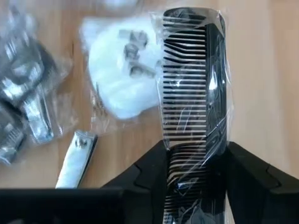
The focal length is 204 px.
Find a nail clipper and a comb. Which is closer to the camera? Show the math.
Nail clipper: at (76, 163), depth ≈ 14.1 cm
Comb: at (191, 56), depth ≈ 9.0 cm
Depths: 9.0 < 14.1
Closer to the camera: comb
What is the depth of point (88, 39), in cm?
16.7
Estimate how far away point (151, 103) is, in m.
0.142
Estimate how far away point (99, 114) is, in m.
0.159
